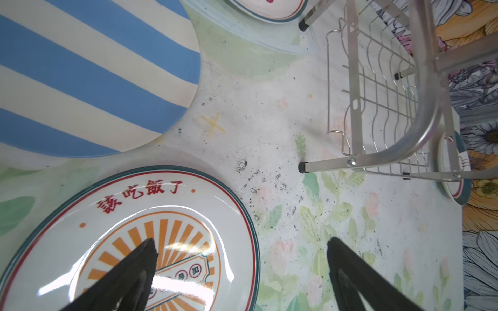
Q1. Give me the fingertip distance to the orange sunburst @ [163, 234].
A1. Approximately 11.7 cm

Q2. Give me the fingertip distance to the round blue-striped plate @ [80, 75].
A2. Approximately 19.5 cm

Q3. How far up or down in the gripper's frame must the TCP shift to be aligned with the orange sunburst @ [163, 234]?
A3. 6.2 cm down

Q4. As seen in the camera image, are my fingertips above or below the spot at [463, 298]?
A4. Above

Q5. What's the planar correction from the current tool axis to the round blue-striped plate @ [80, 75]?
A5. 14.6 cm to the left; 7.4 cm up

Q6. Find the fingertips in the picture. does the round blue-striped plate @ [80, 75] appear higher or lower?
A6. Higher

